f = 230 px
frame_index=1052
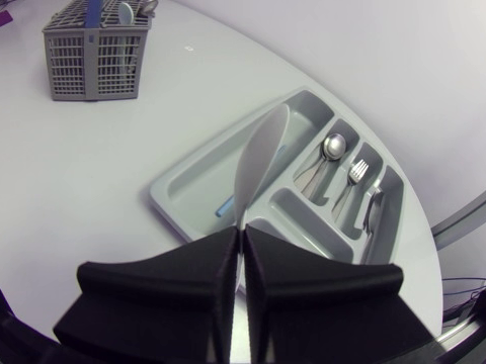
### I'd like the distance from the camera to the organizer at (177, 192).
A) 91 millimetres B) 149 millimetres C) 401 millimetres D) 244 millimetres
D

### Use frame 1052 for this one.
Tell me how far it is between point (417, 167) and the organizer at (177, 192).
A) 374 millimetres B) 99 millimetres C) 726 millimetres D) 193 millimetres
C

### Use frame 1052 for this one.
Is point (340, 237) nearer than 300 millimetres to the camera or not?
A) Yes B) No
A

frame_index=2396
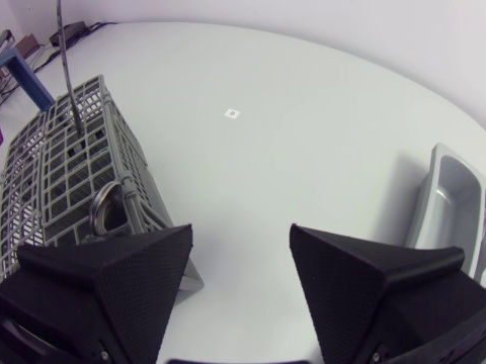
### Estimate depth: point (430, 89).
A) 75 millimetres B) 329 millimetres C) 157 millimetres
B

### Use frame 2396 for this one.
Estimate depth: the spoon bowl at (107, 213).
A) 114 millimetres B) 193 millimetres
A

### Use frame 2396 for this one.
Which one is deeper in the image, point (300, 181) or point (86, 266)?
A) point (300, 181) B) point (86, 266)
A

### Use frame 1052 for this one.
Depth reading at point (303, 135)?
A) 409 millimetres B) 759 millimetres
A

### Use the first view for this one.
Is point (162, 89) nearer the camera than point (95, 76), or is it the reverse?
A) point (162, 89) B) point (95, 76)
B

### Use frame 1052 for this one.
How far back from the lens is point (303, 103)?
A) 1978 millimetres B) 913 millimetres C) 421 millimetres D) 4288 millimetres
C

